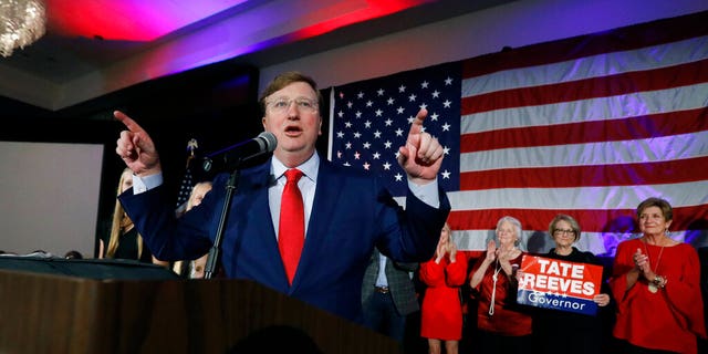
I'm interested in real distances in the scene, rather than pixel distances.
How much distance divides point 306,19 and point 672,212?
3.94 m

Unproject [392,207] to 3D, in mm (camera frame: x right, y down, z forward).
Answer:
(108, 86, 1438)

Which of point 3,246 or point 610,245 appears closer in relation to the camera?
point 610,245

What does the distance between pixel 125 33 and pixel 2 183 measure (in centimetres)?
267

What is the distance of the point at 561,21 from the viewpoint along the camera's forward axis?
4.62 m

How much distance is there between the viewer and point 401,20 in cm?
540

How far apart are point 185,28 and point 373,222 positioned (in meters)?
5.93

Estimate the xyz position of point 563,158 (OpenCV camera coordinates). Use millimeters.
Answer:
(1695, -148, 4109)

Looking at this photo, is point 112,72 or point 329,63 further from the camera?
point 112,72

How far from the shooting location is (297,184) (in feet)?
4.74

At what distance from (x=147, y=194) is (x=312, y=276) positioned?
0.47 meters

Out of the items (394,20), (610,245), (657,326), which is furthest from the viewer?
(394,20)

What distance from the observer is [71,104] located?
8.53 meters

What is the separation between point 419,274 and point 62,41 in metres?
5.92

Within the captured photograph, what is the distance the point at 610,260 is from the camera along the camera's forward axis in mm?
3791

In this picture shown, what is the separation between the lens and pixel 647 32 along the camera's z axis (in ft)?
12.8

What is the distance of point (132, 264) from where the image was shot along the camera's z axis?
0.86 m

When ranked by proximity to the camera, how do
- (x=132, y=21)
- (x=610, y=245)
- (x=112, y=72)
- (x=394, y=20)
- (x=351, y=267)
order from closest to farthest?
(x=351, y=267)
(x=610, y=245)
(x=394, y=20)
(x=132, y=21)
(x=112, y=72)

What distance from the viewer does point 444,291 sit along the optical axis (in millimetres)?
4105

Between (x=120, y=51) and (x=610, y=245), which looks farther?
(x=120, y=51)

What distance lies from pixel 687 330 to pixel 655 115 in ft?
5.21

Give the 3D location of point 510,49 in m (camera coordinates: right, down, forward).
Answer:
(1.40, -1.14, 4.54)

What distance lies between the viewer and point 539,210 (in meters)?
4.15
